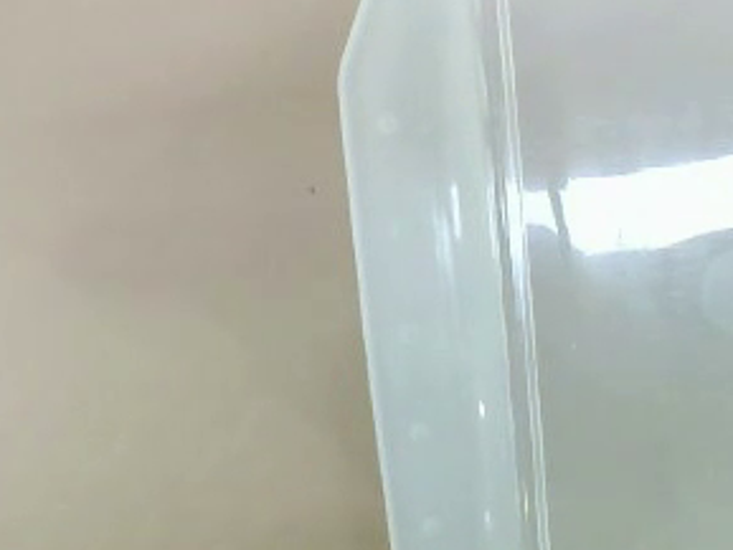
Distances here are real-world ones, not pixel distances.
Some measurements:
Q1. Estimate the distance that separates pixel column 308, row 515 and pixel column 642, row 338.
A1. approximately 85 mm

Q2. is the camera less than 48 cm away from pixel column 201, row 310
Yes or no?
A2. yes

